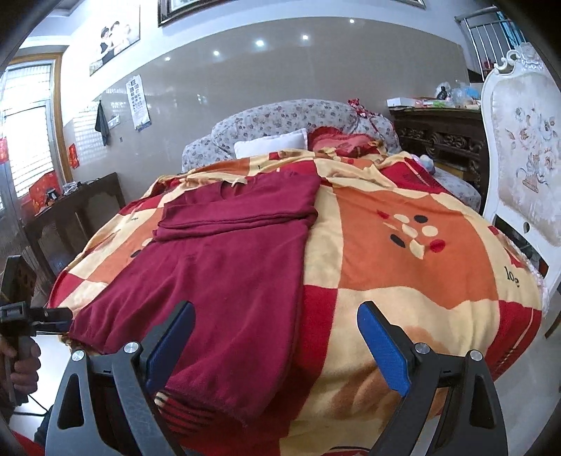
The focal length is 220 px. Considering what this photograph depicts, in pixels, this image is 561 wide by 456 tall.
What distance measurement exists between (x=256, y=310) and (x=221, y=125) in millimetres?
1271

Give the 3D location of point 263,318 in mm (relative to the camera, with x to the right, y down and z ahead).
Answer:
(-12, 73, 197)

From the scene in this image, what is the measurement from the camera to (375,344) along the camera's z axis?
3.33 inches

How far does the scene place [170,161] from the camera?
1.515 metres

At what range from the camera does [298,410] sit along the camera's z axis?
14.4 cm

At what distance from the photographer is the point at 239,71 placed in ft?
3.877

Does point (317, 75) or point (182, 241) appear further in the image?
point (317, 75)

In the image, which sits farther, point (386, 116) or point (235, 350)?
point (386, 116)

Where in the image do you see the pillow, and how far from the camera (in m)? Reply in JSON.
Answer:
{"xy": [270, 146], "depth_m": 1.051}

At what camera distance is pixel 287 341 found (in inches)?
6.52

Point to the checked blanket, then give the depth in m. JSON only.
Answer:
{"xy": [403, 274], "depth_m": 0.219}

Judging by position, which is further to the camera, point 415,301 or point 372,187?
point 372,187

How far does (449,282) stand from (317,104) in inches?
47.17

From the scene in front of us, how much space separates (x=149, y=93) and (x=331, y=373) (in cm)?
204.8

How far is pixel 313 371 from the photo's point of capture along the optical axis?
0.506 ft

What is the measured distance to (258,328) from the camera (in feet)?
0.613

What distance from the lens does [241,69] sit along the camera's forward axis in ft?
3.859

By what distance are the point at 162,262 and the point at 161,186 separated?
603 mm

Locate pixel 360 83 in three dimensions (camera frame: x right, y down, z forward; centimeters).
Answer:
(61.1, -115.0, 116.1)
